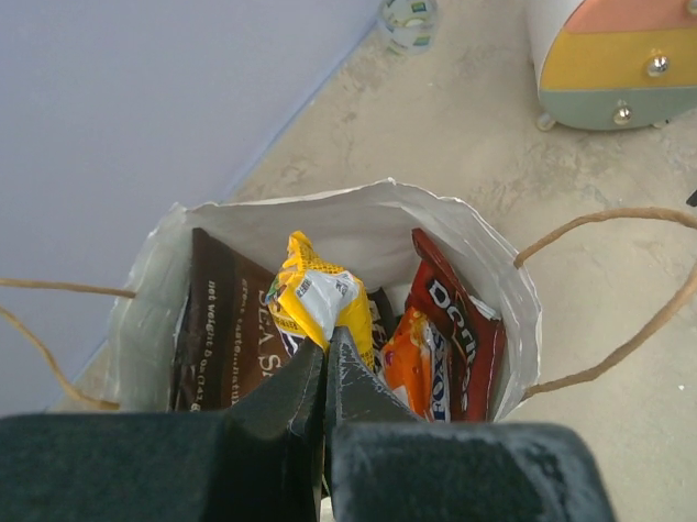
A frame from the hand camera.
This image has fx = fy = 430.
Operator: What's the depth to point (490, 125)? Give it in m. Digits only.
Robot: 0.620
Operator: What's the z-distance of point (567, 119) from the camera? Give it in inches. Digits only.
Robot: 22.2
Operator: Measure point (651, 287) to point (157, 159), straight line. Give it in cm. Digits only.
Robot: 60.8
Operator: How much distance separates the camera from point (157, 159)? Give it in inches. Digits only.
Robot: 19.7
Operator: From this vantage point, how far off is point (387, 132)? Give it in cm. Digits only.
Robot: 63.7
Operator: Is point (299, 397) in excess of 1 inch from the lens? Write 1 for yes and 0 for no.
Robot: 1
